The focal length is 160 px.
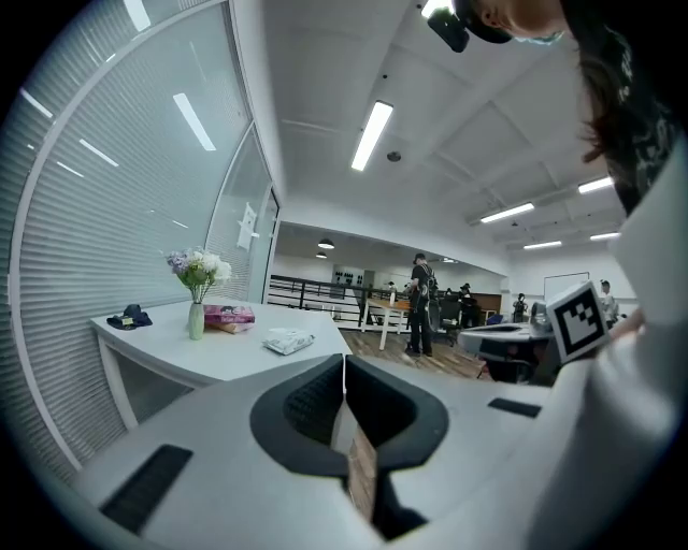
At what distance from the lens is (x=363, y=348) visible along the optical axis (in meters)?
2.541

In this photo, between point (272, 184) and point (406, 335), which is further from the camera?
point (406, 335)

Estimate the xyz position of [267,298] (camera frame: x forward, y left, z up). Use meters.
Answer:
(3.003, 1.478, -0.445)

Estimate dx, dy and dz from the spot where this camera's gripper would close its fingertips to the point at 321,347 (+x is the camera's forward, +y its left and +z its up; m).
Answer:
(0.507, 0.090, -0.236)

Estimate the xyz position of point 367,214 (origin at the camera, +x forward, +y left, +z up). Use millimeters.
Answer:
(3505, -554, 1384)

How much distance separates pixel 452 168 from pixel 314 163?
292.9 centimetres

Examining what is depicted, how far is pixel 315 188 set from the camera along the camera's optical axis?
10.728 ft

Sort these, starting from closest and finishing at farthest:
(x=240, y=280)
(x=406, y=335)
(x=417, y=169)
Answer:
(x=240, y=280), (x=417, y=169), (x=406, y=335)

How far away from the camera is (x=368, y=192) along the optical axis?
349.6 cm

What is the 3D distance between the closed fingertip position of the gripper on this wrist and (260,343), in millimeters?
579

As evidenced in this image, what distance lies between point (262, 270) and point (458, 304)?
437.2 cm

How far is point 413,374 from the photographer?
0.227 feet

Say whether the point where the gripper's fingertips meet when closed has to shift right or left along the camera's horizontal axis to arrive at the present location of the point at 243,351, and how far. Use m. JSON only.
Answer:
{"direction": "left", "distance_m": 0.330}

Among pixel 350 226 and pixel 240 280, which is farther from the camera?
pixel 350 226

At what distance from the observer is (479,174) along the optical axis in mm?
2575

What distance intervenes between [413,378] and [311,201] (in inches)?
144.06

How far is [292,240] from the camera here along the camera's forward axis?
4.368 m

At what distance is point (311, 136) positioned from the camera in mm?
2360

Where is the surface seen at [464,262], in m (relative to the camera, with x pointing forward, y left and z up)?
(4.157, -3.640, 0.384)

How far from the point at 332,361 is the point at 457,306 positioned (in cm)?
439.8

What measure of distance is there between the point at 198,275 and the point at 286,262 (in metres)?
4.120

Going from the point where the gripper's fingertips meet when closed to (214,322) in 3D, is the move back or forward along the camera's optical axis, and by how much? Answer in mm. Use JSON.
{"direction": "forward", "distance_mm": 424}

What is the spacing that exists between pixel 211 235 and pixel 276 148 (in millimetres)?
1732

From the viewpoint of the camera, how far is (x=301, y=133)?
7.477ft

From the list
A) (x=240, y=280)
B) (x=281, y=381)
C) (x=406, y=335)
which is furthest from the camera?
(x=406, y=335)

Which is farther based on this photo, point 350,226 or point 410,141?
point 350,226

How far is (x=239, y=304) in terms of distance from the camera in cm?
104.3
